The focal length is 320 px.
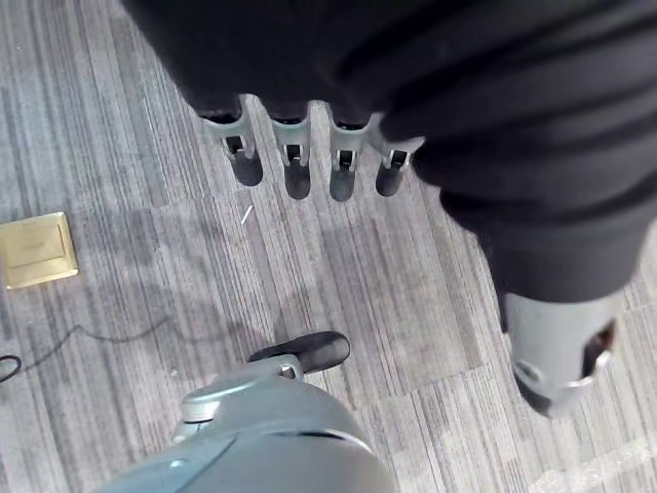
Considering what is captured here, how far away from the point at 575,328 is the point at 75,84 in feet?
2.555

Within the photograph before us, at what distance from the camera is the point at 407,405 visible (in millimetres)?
608

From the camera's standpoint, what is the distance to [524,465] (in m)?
0.631

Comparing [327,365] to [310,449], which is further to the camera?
[327,365]

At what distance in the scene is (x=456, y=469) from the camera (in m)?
0.612

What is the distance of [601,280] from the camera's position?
6.3 cm

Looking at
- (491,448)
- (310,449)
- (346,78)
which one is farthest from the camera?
(491,448)

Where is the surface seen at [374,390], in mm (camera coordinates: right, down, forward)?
(71, 234, 602)

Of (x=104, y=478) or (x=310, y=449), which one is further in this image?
(x=104, y=478)

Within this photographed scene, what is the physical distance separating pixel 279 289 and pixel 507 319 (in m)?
0.525

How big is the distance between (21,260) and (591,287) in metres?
0.737

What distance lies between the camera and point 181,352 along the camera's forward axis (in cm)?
56.3

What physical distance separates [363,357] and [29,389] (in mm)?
564

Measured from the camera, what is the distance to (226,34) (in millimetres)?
62

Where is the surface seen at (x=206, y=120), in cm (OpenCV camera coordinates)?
(-4.9, -5.5, 12.3)

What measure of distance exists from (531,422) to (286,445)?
661 mm

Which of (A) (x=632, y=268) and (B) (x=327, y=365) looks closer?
(A) (x=632, y=268)

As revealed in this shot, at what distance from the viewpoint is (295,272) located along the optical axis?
1.942 ft

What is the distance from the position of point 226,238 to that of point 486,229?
1.850 feet

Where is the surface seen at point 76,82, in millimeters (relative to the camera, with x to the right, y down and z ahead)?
(-454, -321, 560)

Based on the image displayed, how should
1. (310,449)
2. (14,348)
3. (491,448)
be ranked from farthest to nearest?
(491,448)
(14,348)
(310,449)

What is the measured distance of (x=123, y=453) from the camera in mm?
540

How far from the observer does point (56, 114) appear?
552 mm
